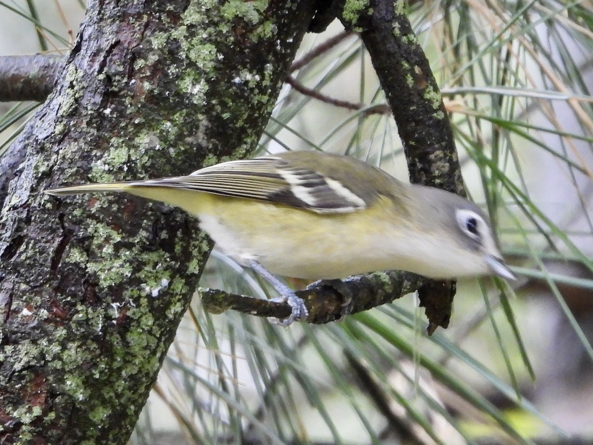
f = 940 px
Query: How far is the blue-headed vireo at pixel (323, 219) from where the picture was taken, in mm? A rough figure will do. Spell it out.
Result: two hundred sixty-six millimetres
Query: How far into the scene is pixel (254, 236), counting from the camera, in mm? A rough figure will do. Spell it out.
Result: two hundred sixty-five millimetres
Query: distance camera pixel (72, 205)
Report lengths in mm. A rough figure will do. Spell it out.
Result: two hundred thirty-two millimetres
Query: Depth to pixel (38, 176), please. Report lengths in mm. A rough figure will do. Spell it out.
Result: two hundred thirty-five millimetres
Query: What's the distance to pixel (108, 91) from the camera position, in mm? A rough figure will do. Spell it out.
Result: two hundred thirty-five millimetres
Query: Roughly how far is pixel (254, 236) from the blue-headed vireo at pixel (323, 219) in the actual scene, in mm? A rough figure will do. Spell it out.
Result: twenty millimetres
